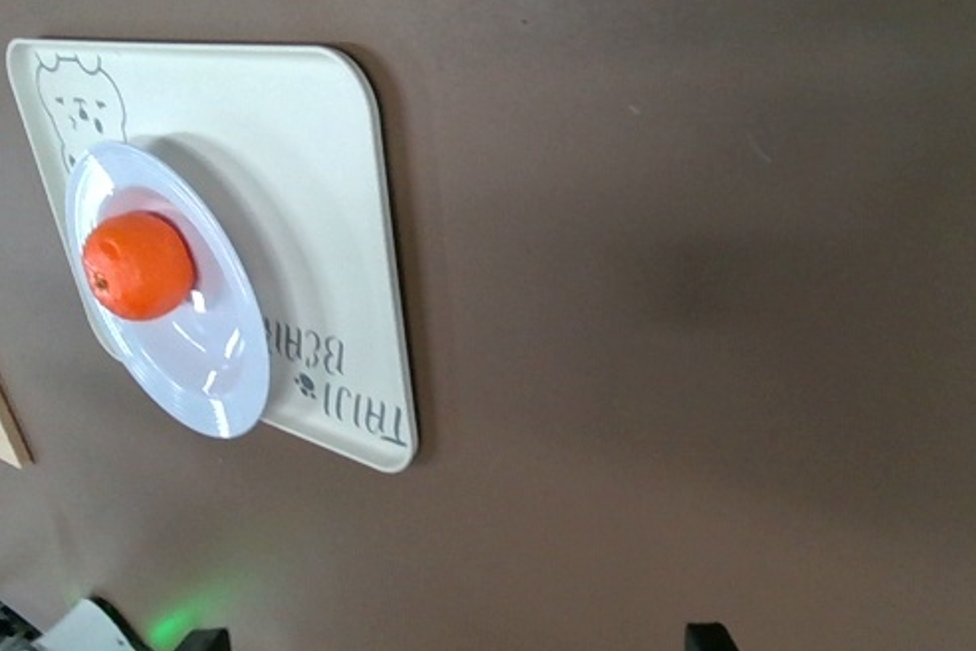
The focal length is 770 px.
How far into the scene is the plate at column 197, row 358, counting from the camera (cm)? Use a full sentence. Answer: The estimated depth of the plate at column 197, row 358 from the camera is 58.5 cm.
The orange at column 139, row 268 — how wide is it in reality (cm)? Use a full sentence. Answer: Measured across, the orange at column 139, row 268 comes to 7.1 cm.
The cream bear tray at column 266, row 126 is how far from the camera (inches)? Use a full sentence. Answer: From the lens, the cream bear tray at column 266, row 126 is about 17.9 in away.
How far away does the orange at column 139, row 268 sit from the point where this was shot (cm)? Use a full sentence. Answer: In camera coordinates, the orange at column 139, row 268 has a depth of 51.8 cm.
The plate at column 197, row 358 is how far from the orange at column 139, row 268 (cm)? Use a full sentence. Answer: The orange at column 139, row 268 and the plate at column 197, row 358 are 9.1 cm apart.
